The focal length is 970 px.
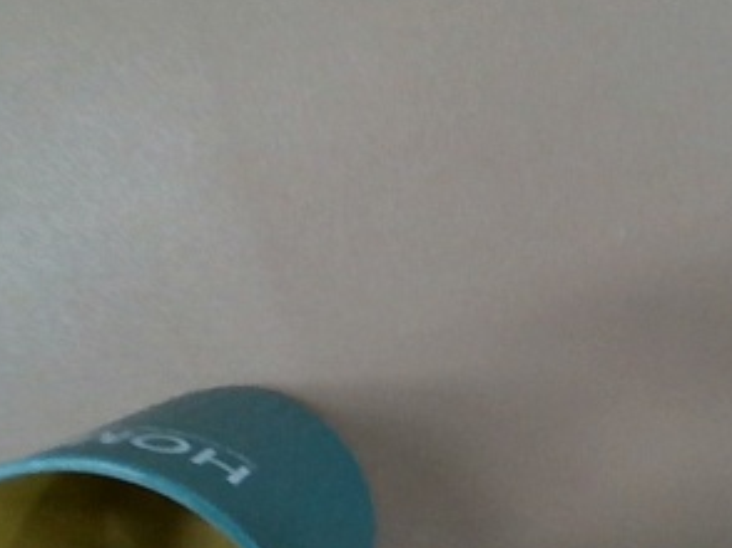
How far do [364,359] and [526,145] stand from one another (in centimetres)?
6.9

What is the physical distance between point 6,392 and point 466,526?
0.422ft

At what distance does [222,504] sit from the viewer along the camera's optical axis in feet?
0.536

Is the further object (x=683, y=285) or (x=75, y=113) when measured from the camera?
(x=75, y=113)

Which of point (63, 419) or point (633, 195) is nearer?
point (633, 195)

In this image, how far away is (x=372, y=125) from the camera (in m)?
0.248

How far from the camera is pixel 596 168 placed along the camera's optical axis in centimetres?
24.1

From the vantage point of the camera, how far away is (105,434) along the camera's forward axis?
0.617ft

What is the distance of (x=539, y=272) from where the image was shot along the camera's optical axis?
0.244m

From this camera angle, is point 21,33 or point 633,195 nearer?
point 633,195

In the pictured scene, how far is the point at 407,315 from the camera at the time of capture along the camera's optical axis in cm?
24.9

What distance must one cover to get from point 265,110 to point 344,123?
0.021 meters

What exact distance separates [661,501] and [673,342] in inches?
1.65

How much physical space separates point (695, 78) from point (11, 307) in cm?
18.7

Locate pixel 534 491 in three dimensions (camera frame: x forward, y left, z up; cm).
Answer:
(24.6, -4.4, -5.7)

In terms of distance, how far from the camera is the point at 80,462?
6.55 inches

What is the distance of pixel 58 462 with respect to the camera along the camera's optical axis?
16.8cm

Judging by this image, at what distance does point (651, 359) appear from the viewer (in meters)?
0.241

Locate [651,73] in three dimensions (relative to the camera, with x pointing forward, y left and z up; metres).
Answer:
(0.238, -0.071, 0.050)

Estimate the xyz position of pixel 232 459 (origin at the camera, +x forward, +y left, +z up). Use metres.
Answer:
(0.187, 0.026, -0.036)

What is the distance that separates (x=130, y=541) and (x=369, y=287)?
3.69 inches
